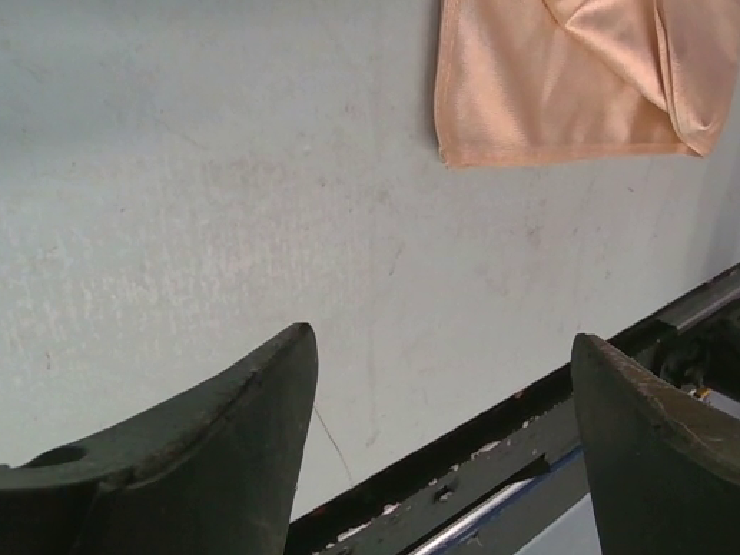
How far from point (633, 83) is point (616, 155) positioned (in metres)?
0.042

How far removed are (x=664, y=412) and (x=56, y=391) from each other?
18.3 centimetres

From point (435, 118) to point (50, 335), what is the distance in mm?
158

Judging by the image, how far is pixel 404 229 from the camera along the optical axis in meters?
0.269

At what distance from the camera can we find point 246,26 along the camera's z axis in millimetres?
197

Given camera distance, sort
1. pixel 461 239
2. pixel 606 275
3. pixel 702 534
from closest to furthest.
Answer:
pixel 702 534 < pixel 461 239 < pixel 606 275

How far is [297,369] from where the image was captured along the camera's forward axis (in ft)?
0.442

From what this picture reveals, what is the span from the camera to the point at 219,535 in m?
0.093

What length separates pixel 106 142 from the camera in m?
0.186

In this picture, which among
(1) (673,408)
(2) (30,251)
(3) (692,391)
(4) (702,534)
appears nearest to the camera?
(4) (702,534)

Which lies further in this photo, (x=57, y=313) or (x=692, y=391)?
(x=692, y=391)

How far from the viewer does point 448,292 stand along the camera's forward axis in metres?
0.302

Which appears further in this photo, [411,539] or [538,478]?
[538,478]

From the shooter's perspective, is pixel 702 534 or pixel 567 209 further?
pixel 567 209

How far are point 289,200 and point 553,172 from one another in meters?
0.157

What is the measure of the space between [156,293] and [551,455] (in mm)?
320

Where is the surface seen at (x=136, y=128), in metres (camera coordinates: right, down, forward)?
(-0.067, -0.044, 0.189)

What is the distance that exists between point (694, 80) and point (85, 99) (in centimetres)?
34.9

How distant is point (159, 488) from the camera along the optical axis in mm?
74

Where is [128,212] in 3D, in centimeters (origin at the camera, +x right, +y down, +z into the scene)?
(-7.2, -2.0, 19.7)

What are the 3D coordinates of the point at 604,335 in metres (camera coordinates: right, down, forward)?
(0.168, 0.042, 0.423)

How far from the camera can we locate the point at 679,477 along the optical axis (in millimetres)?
76

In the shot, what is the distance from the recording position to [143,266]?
0.206m
